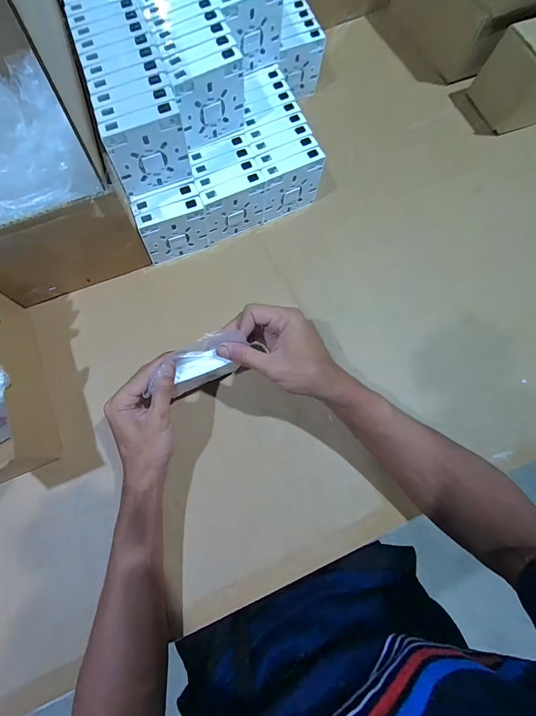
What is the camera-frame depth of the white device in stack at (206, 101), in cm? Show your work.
Opposite edges: (205, 42), (204, 145)
Physical size across the view ≈ 12.4 cm
Size in the image = sqrt((205 - 204)^2 + (145 - 42)^2) = 103 px
Focal length ≈ 340 px
Distance = focal length * physical size / size in the image = 340 * 12.4 / 103 = 40.9 cm
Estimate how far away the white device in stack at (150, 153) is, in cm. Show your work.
Opposite edges: (130, 97), (158, 188)
Physical size across the view ≈ 10.8 cm
Size in the image = sqrt((158 - 130)^2 + (188 - 97)^2) = 95 px
Distance = focal length * physical size / size in the image = 340 * 10.8 / 95 = 38.7 cm
